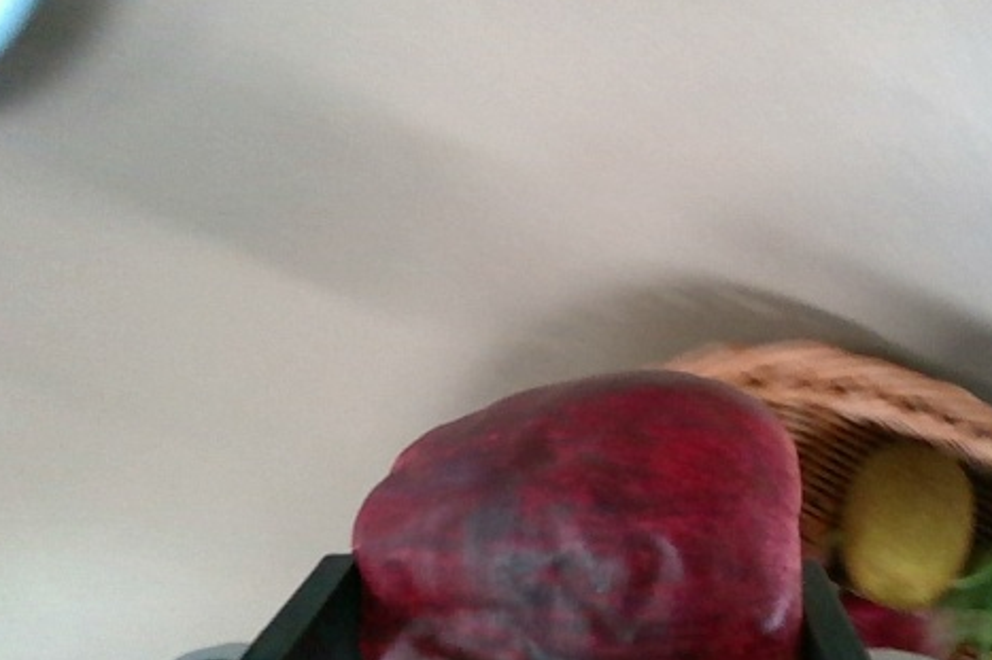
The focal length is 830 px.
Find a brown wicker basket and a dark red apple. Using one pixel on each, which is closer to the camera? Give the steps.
Brown wicker basket: at (844, 402), depth: about 29.2 cm
Dark red apple: at (580, 550), depth: about 11.6 cm
Comparison: 11.6 < 29.2
Answer: dark red apple
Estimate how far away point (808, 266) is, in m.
0.339
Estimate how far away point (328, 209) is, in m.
0.335
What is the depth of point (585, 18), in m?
0.307
